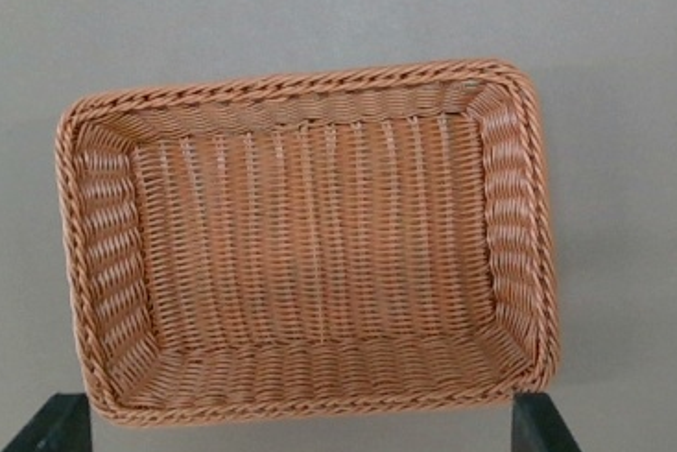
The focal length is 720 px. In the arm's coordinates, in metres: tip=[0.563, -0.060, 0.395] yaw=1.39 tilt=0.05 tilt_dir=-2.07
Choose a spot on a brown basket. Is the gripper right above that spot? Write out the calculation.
Brown basket: pixel (325, 242)
Going straight down, the gripper lands at: (362, 185)
Error right in the picture ≈ -0.029 m
Error up in the picture ≈ -0.044 m
Picture right, in the arm's axes = (cos(yaw), sin(yaw)) = (cos(1.39), sin(1.39)) = (0.180, 0.984)
Picture up, in the arm's axes = (-sin(yaw), cos(yaw)) = (-0.984, 0.180)
Move = error right × picture right + error up × picture up = -0.029 × (0.180, 0.984) + (-0.044) × (-0.984, 0.180) = (0.038, -0.036) m
Goal = tip + move = (0.563, -0.060) + (0.038, -0.036) = (0.601, -0.096) m
Length of the move = √(0.038² + (-0.036)²) = 0.052 m
Lined up (within 0.02 m)? 0.052 ≥ 0.02, so no
